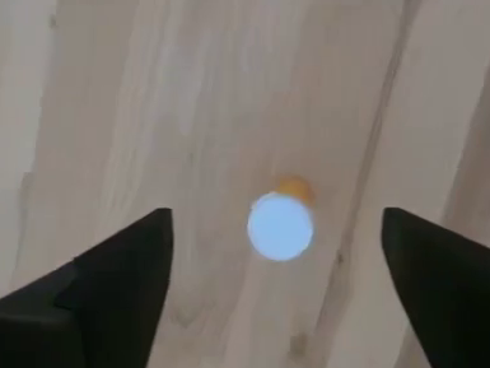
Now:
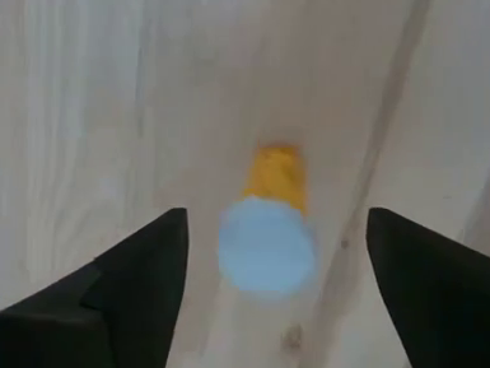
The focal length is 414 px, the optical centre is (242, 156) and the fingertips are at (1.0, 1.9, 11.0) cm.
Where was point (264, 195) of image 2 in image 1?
[280, 192]
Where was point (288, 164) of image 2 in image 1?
[299, 185]
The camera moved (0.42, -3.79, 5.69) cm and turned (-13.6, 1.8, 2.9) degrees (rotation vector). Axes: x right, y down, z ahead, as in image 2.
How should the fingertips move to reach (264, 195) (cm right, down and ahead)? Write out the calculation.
Same point in image 1: (280, 192)
Lens distortion: small
Without the rotation = (280, 192) rotated by (13.6, -1.8, -2.9) degrees = (266, 92)
Shift in y = 92 - 195 = -103 px
Pixels from centre = 92 - 156 = -64 px
Depth = (focal length * move down - pixels from centre * move ahead) / shift = (414 * (-3.79) - (-64) * 5.69) / (-103) = (-1569.06 - (-364.16)) / (-103) = -1204.9 / (-103) = 11.7 cm
Right of the camera = (x - centre x) * depth / focal length = (264 - 242) * 11.7 / 414 = 0.6 cm
Down from the camera = (y - centre y) * depth / focal length = (195 - 156) * 11.7 / 414 = 1.1 cm
From the fingertips = (right, down, depth) - fingertips = (0.6, 1.1, 11.7) - (1.0, 1.9, 11.0) = (-0.4, -0.8, 0.7) cm
Would the fingertips close on that exact spot? maybe
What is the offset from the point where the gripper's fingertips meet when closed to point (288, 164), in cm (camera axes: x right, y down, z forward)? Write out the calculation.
Same point in image 1: (299, 185)
Lens distortion: small
Without the rotation = (299, 185) rotated by (13.6, -1.8, -2.9) degrees = (285, 83)
Shift in y = 83 - 164 = -81 px
Pixels from centre = 83 - 156 = -73 px
Depth = (focal length * move down - pixels from centre * move ahead) / shift = (414 * (-3.79) - (-73) * 5.69) / (-81) = (-1569.06 - (-415.37)) / (-81) = -1153.69 / (-81) = 14.2 cm
Right of the camera = (x - centre x) * depth / focal length = (288 - 242) * 14.2 / 414 = 1.6 cm
Down from the camera = (y - centre y) * depth / focal length = (164 - 156) * 14.2 / 414 = 0.3 cm
From the fingertips = (right, down, depth) - fingertips = (1.6, 0.3, 14.2) - (1.0, 1.9, 11.0) = (0.6, -1.6, 3.2) cm
Would the fingertips close on that exact spot? no
